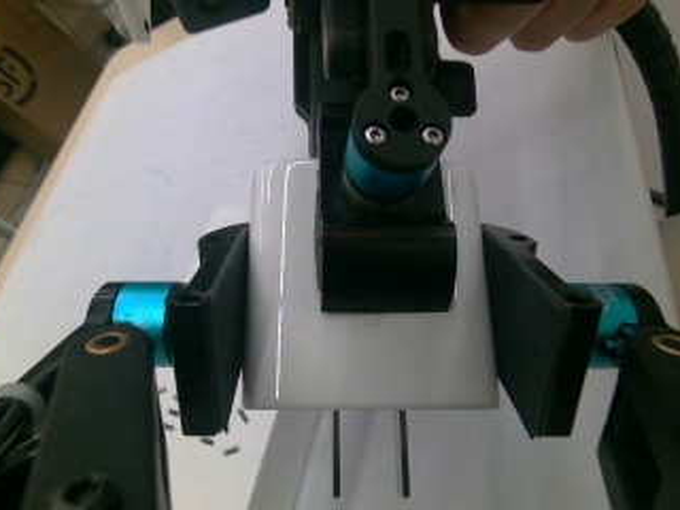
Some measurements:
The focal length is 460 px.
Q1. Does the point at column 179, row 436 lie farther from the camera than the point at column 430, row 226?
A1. yes

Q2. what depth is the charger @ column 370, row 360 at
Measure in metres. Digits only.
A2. 0.085

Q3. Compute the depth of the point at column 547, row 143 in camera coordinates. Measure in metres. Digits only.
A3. 0.217

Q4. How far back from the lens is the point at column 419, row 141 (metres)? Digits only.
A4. 0.077

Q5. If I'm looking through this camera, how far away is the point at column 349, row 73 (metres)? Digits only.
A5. 0.104

